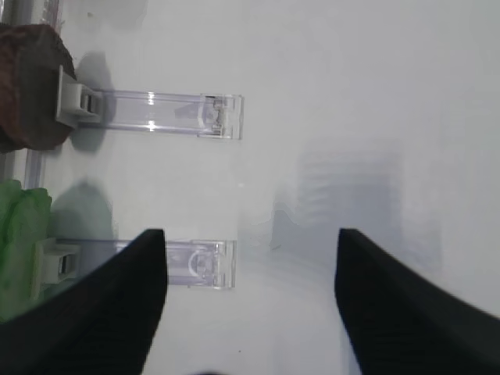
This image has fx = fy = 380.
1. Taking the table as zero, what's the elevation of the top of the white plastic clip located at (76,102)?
About 4.6 cm.
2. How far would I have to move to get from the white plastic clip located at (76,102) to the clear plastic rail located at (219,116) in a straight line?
About 11.2 cm.
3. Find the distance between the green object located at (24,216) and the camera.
About 25.3 cm.
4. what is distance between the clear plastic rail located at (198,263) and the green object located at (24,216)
About 13.4 cm.
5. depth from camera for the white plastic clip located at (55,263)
About 27.8 cm.
